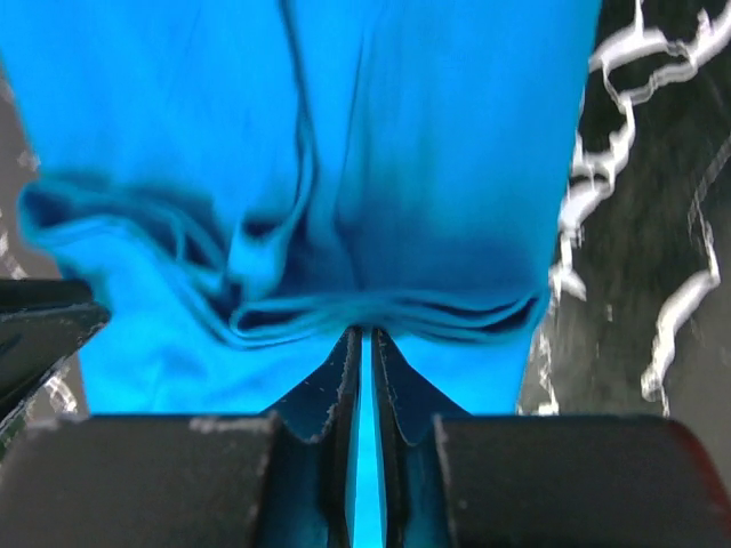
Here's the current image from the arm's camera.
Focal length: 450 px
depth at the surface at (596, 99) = 13 cm
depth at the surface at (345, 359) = 11 cm
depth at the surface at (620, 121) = 13 cm
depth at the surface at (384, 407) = 8 cm
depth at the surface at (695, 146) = 13 cm
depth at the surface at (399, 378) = 10 cm
